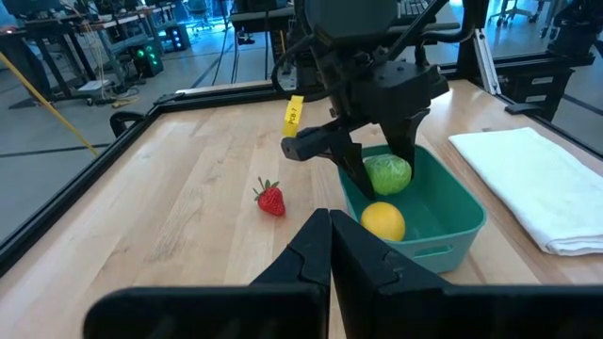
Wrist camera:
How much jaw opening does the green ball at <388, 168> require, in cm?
4.3
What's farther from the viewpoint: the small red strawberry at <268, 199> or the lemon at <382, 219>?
small red strawberry
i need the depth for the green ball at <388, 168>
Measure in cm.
31.0
